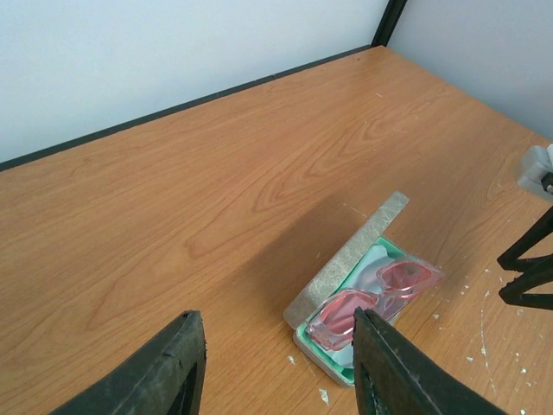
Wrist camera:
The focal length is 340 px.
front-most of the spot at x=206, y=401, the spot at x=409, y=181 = spot at x=206, y=401
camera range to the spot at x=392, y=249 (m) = 0.374
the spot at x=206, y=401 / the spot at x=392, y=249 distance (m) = 0.240
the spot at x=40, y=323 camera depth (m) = 0.269
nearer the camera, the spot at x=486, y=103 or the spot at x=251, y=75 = spot at x=251, y=75
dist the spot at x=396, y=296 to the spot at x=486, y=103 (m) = 0.626
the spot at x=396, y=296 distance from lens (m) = 0.313
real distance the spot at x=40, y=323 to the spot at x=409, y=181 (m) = 0.457
